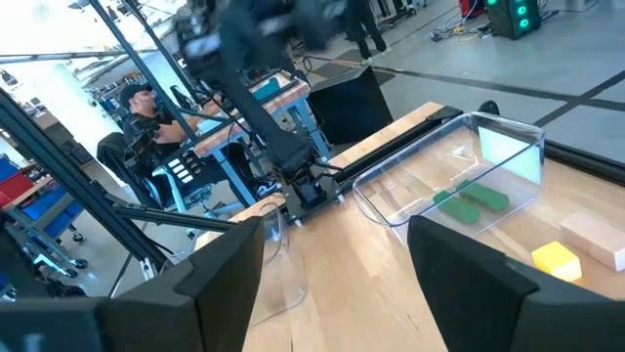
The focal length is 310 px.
(1) Vertical misalignment, gripper frame, to the small yellow block at pixel x=557, y=260: how much and which way, in cm?
Solution: down: 14.8
(2) I'm the arm. In my wrist camera, how far is the tan cube at pixel x=589, y=233 above or below where I'm pointing, in cm?
Solution: down: 12.5
(3) Are my fingertips within 15cm of the bright green block at pixel x=456, y=206? Write 1 for yes and 0 for no.
Solution: 0
(4) how far is the tan cube at pixel x=589, y=233 in front of gripper along the direction its pointing
Answer in cm. Just the number.
Solution: 19.7
